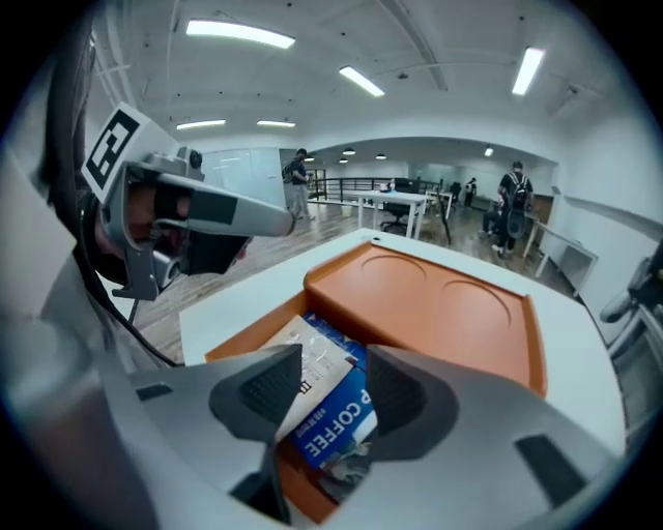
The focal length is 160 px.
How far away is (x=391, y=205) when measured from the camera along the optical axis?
2641 millimetres

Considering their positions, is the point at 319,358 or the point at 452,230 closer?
the point at 319,358

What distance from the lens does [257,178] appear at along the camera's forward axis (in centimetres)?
463.7

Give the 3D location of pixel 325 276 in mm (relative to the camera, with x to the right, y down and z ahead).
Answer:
(-9, 9, 188)

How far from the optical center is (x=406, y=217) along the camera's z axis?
310.2 cm

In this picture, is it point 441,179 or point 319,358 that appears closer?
point 319,358

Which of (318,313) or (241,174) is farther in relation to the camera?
(241,174)

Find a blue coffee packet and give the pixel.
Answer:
(337, 424)

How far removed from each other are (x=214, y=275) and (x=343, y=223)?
8.616 ft

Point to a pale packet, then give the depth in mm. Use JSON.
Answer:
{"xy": [312, 356], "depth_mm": 133}

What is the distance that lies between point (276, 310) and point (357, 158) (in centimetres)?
657.8

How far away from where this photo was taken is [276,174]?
5.050 metres

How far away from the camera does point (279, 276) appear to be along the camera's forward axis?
1.058 feet

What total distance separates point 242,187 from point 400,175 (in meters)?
5.317

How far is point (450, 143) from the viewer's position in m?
3.257

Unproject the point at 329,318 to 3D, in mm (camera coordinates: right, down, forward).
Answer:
(-4, 54, 166)

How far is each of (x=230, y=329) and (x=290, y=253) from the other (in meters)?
2.064

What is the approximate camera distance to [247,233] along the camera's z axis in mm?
104

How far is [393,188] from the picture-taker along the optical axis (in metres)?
2.060
